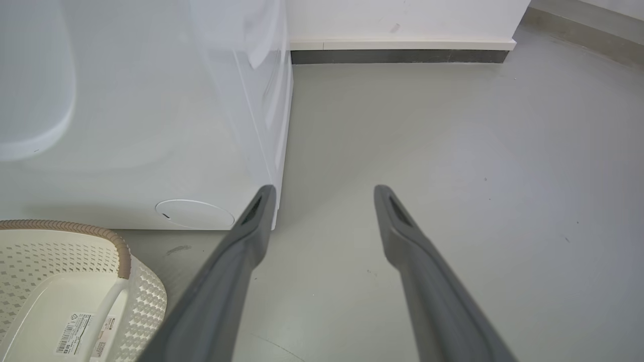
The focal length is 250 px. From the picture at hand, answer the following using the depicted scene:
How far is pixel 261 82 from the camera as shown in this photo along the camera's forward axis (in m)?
0.339

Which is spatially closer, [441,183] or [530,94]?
[441,183]

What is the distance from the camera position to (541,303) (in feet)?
1.243

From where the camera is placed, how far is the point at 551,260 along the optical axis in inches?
16.39

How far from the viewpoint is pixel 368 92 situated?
708 millimetres

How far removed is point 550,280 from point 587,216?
0.181 meters

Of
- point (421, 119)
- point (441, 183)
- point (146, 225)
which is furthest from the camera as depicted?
point (421, 119)

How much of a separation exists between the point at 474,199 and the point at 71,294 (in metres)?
0.749

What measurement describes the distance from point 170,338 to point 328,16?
2.662 feet

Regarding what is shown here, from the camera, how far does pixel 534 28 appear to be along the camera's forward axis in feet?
3.029

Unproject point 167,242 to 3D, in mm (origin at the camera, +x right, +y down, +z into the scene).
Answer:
(-279, 117, 450)

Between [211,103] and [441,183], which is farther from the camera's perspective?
[441,183]

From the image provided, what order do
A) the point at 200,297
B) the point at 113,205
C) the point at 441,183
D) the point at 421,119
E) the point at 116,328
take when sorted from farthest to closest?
the point at 421,119, the point at 441,183, the point at 113,205, the point at 116,328, the point at 200,297

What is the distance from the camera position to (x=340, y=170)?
1.801 ft

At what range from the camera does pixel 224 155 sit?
0.267m

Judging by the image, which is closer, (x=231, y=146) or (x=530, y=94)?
(x=231, y=146)

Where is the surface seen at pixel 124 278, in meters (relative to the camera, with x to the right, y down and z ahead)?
(-0.219, 0.112, 0.269)

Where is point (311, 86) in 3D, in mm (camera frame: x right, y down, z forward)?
(-27, -273, 736)

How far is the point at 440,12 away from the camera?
669 mm

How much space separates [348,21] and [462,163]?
50.0 centimetres

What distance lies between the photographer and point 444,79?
0.733 meters

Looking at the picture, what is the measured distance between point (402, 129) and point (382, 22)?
0.334 metres

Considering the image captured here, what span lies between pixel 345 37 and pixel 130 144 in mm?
681
